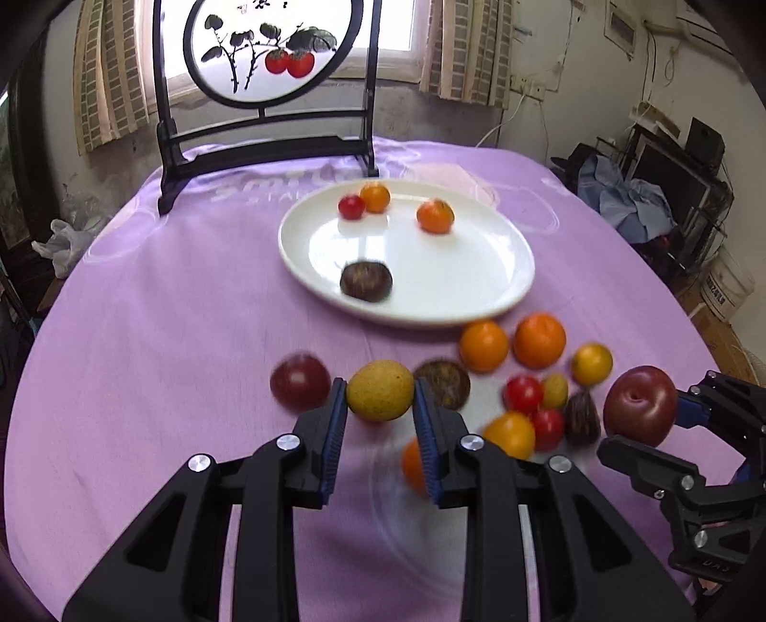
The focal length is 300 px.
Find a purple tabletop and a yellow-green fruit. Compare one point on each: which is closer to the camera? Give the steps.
Purple tabletop: pixel (143, 359), depth ≈ 19.0 cm
Yellow-green fruit: pixel (380, 390), depth ≈ 10.8 cm
Depths: 10.8 < 19.0
Answer: yellow-green fruit
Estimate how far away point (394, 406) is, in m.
0.108
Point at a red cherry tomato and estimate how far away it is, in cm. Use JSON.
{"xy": [523, 393], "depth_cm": 17.9}
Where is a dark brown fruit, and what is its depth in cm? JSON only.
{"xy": [366, 282], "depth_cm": 22.8}
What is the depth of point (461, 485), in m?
0.065
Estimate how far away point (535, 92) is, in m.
0.858
